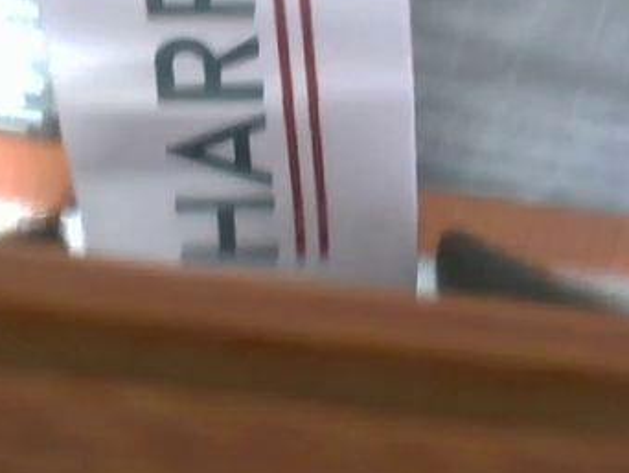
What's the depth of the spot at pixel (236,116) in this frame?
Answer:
~14.1 centimetres.
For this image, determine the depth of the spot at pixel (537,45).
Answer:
~17.0 centimetres.
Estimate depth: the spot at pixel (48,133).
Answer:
~16.2 centimetres.
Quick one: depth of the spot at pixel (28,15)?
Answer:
~15.3 centimetres.
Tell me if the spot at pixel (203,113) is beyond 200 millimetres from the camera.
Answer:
No.
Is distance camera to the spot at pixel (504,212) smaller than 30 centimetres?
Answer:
Yes.
